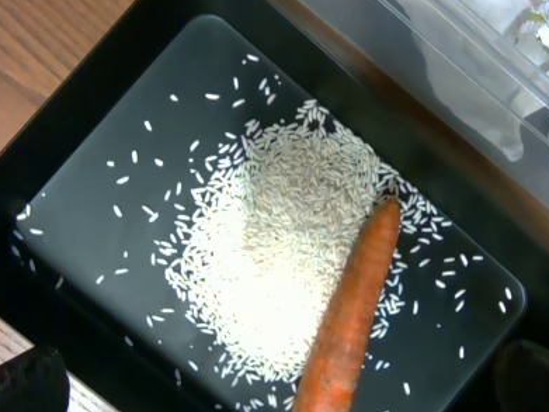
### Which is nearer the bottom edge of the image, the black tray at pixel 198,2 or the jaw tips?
the jaw tips

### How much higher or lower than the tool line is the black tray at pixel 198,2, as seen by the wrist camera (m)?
up: 0.063

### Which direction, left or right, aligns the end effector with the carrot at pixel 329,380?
right

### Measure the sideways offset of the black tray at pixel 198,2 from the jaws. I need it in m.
left: 0.041

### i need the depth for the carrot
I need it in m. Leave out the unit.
0.224

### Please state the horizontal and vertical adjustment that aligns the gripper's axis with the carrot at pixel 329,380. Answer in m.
right: 0.025, down: 0.103

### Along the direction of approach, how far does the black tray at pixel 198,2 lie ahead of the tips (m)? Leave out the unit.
0.187

